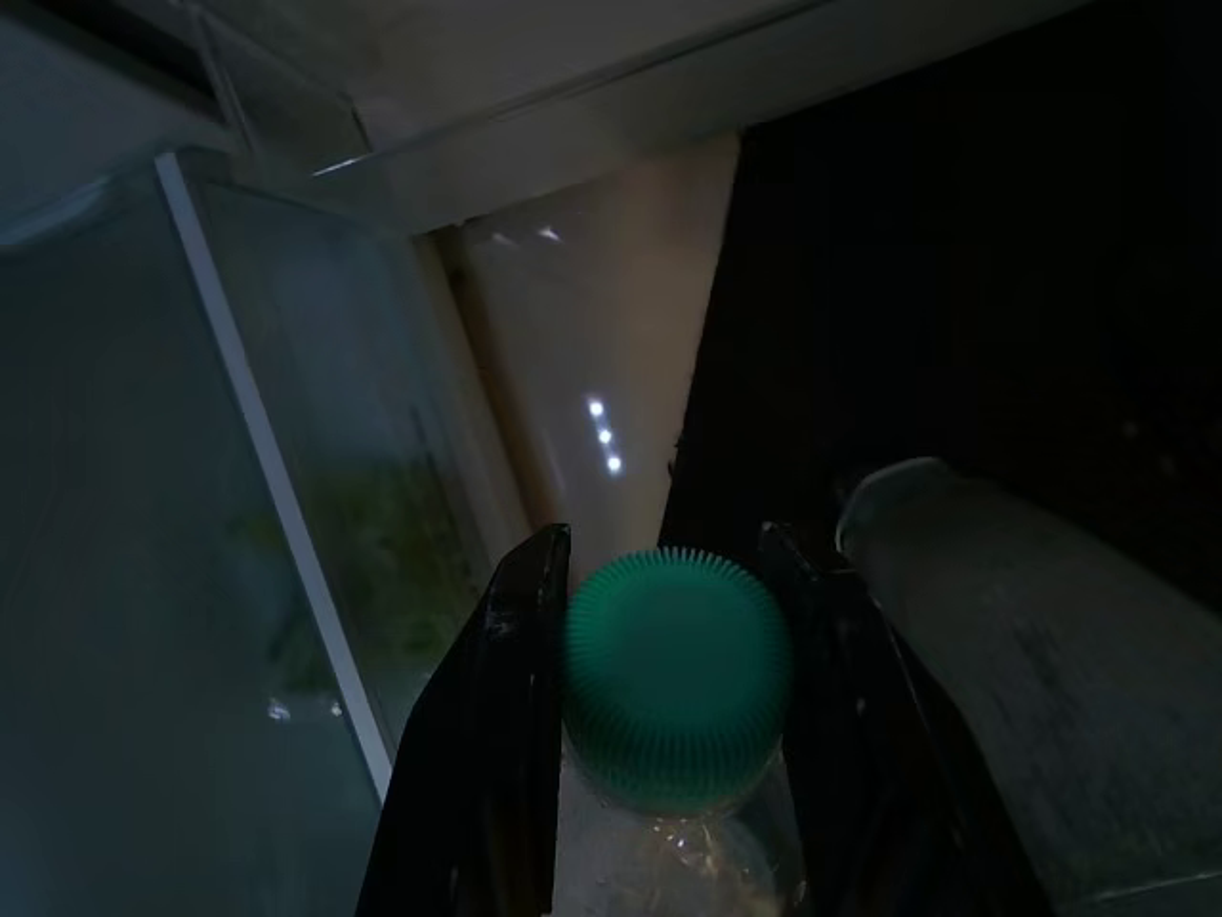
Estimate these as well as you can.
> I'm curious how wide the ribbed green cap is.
About 1.0 inches across.
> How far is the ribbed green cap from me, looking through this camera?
It's roughly 3.5 inches from the lens.
